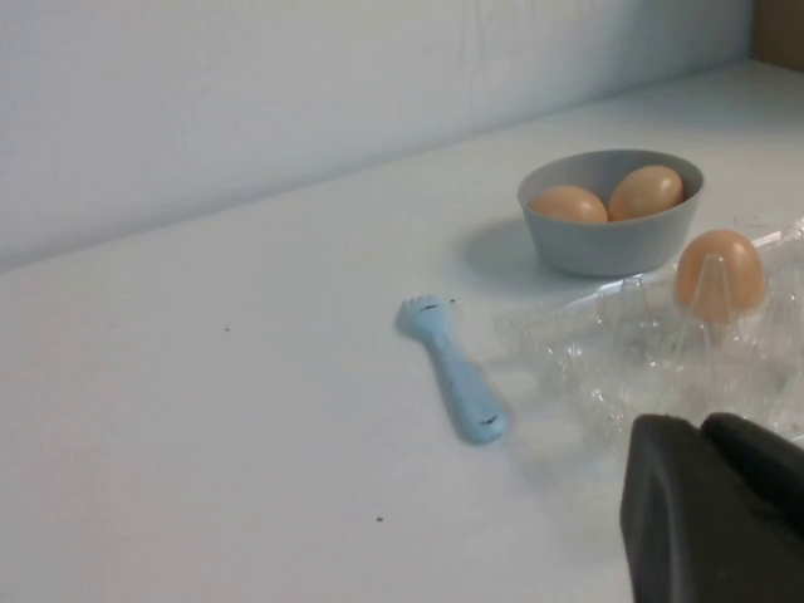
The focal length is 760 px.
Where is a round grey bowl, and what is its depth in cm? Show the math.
Location: (623, 248)
Opposite edges: (524, 212), (694, 212)
Apparent size = 694 - 524 = 170 px
True size ≈ 11.0 cm
Depth = focal length × true size / apparent size = 760 × 11.0 / 170 = 49.2 cm
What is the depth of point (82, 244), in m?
0.74
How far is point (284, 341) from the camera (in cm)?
53.3
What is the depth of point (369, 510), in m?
0.38
